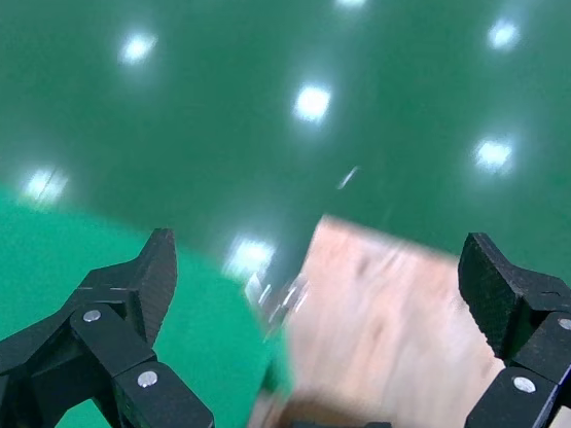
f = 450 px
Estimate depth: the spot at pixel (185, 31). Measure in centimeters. It's roughly 73.9 centimeters from the lens.
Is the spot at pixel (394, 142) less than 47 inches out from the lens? yes
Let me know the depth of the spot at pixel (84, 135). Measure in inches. Looks like 25.6 inches.
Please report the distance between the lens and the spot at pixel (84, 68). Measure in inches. That's 27.7 inches.
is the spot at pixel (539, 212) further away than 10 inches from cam yes
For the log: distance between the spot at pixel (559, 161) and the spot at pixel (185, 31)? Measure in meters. Approximately 0.612 meters.
